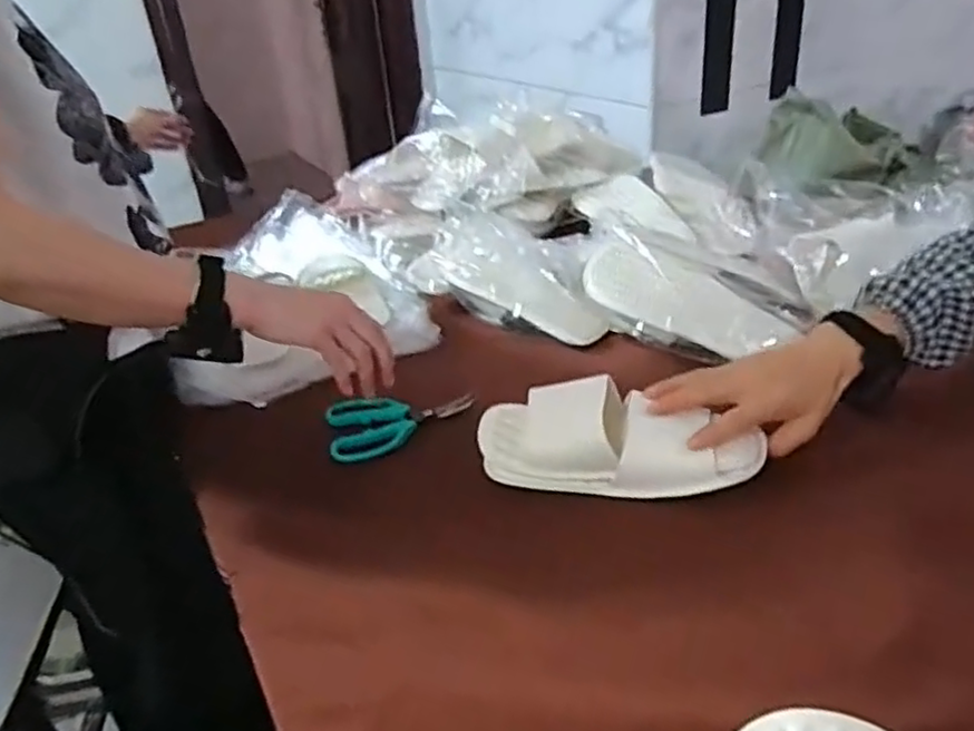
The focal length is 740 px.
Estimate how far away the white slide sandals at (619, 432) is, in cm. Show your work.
Edge pixels: (478, 423), (766, 451)
Actual size across the view ≈ 24.7 cm
Size in pixels = √((766 - 478)² + (451 - 423)²) = 289 px
Depth = focal length · actual size / size in pixels = 740 · 24.7 / 289 = 63.2 cm
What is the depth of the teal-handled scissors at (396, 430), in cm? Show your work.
Edge pixels: (325, 418), (474, 401)
Actual size across the view ≈ 14.9 cm
Size in pixels = √((474 - 325)² + (418 - 401)²) = 150 px
Depth = focal length · actual size / size in pixels = 740 · 14.9 / 150 = 73.5 cm
